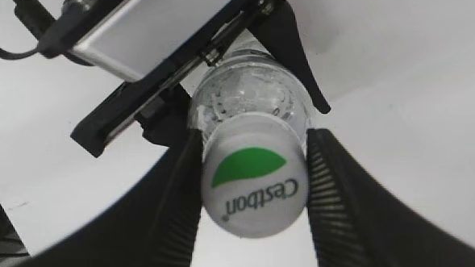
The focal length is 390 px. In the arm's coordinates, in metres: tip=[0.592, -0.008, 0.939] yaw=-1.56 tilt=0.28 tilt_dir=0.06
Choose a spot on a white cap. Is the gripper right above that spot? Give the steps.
White cap: pixel (254, 176)
Spot straight below the gripper: (256, 159)
Error right in the image: about -0.001 m
Error up in the image: about 0.002 m
Image right, in the arm's axes = (cos(yaw), sin(yaw)) = (cos(-1.56), sin(-1.56)) = (0.011, -1.000)
Image up, in the arm's axes = (-sin(yaw), cos(yaw)) = (1.000, 0.011)
Move = error right * image right + error up * image up = -0.001 * (0.011, -1.000) + 0.002 * (1.000, 0.011) = (0.002, 0.001) m
New position = tip + move = (0.592, -0.008) + (0.002, 0.001) = (0.594, -0.007) m
Length of the move = sqrt(0.002^2 + 0.001^2) = 0.002 m
Lined up (within 0.02 m)? 0.002 < 0.02, so yes
